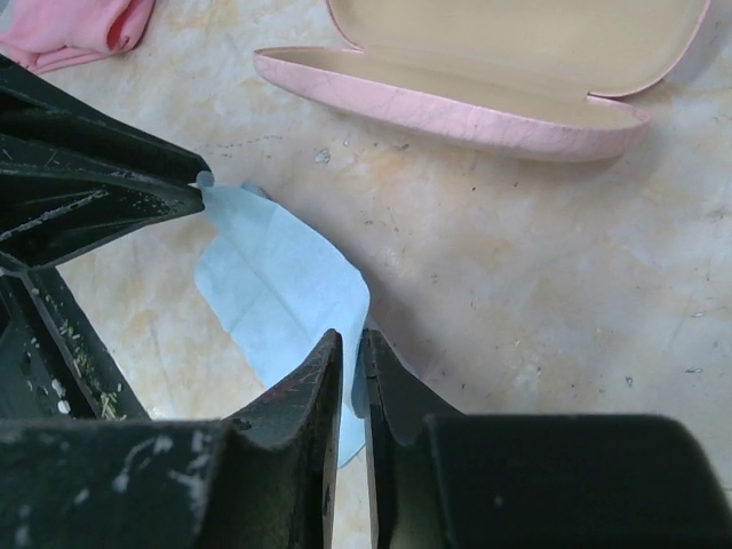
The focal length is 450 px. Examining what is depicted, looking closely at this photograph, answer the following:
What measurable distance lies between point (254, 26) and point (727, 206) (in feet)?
0.871

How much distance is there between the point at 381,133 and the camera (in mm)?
212

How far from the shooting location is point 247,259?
21.9cm

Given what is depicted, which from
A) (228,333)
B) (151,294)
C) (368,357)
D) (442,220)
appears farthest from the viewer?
(151,294)

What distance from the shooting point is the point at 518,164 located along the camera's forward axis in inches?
6.99

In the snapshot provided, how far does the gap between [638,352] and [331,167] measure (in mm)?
152

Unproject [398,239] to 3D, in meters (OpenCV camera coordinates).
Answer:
(0.014, -0.017, 0.194)

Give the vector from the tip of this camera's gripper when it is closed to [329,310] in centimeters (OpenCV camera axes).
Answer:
(-1.1, -0.7, 3.5)

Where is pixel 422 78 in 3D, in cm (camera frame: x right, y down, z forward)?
(2.5, -9.0, 20.0)

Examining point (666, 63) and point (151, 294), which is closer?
point (666, 63)

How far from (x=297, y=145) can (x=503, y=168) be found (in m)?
0.109

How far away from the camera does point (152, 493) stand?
0.030m

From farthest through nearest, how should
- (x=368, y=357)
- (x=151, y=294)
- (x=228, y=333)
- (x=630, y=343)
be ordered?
(x=151, y=294), (x=228, y=333), (x=630, y=343), (x=368, y=357)

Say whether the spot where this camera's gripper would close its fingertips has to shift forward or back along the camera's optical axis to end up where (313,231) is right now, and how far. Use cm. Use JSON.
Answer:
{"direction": "forward", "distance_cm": 4.7}

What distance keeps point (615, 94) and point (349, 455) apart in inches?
6.62

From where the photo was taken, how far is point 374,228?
0.658 feet

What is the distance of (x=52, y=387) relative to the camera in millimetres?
280

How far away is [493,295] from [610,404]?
5.3 centimetres

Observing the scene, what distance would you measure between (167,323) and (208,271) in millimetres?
39

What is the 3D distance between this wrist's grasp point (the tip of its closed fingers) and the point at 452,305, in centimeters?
4.7

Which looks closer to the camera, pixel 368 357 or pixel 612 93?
pixel 368 357

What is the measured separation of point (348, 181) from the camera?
0.214 meters

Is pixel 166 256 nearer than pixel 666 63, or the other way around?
pixel 666 63

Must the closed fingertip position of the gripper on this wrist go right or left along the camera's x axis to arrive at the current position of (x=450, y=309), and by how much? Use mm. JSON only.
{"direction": "right", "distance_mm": 37}

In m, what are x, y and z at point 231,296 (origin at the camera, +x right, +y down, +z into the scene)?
(-0.068, 0.009, 0.227)

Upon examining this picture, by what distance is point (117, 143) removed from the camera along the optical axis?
0.587 feet

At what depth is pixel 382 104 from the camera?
153 mm
